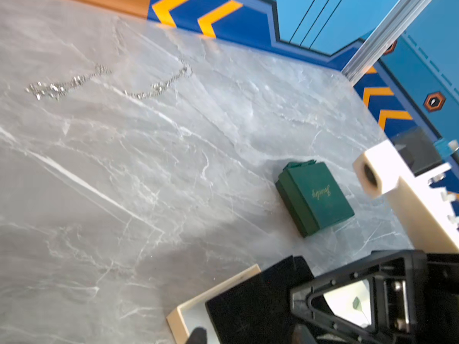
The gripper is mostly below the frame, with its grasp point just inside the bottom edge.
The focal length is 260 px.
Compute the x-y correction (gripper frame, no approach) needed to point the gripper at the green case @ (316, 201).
Right: 8.4 centimetres and down: 7.3 centimetres.

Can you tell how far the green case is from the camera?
33.5 centimetres.

